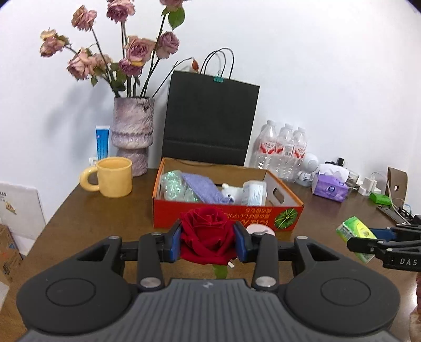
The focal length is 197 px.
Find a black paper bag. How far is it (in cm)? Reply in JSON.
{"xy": [211, 123], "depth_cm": 55.2}
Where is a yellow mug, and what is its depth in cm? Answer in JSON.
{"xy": [113, 179], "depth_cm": 43.8}
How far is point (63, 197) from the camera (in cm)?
67.7
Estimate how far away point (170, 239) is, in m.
0.10
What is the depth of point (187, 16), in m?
0.50
